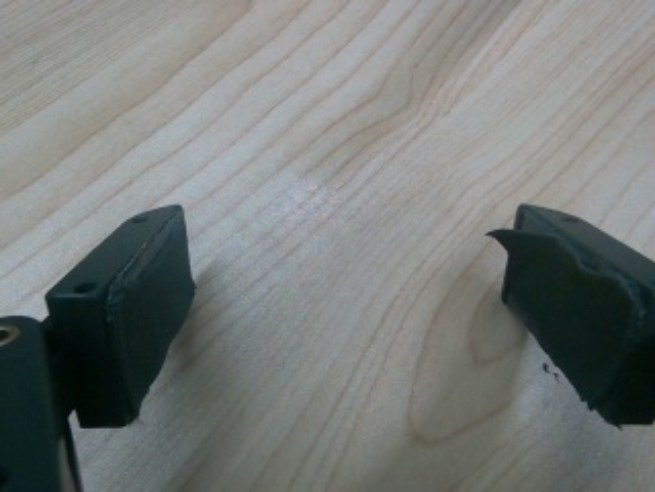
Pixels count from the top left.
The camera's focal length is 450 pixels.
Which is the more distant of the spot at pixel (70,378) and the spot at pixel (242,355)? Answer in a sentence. The spot at pixel (242,355) is farther.
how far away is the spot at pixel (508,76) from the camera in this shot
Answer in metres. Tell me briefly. Maybe 0.135 m.
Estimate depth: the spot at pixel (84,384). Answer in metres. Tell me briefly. 0.066 m.
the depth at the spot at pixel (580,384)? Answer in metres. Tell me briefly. Somewhere near 0.073 m.
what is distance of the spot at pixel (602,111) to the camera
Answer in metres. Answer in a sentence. The depth is 0.131 m.
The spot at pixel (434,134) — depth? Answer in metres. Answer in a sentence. It's about 0.126 m away.
